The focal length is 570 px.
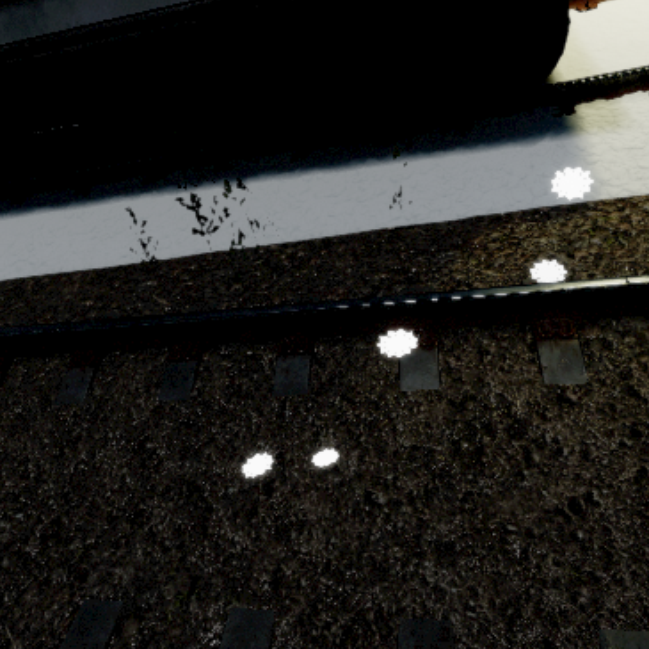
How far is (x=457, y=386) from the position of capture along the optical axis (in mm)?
3014

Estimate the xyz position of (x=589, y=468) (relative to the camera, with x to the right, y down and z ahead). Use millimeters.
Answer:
(1168, 638, 2574)

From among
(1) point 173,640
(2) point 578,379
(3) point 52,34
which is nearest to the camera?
(1) point 173,640

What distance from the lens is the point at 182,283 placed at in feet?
13.7

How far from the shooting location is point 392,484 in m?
2.70

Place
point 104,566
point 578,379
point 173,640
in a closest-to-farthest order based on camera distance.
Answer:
1. point 173,640
2. point 104,566
3. point 578,379

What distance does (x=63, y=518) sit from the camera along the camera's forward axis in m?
2.92

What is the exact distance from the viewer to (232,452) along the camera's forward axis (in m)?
3.00

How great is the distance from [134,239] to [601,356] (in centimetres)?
361

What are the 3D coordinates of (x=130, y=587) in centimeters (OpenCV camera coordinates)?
(-89, 121, 258)

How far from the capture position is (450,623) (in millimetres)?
2234

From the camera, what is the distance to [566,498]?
98.3 inches

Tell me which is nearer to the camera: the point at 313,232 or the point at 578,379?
the point at 578,379

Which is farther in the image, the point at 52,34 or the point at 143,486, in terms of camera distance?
the point at 52,34

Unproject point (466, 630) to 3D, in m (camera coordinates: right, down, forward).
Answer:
(0.54, 1.17, 2.21)

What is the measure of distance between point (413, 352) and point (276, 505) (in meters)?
1.11

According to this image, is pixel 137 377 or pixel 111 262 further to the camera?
pixel 111 262

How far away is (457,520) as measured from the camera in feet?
8.27

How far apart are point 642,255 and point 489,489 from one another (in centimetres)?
181

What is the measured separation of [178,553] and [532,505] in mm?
1621

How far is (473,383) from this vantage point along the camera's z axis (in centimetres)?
301

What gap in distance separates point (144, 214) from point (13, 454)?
2378 mm

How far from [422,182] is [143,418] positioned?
2688 mm
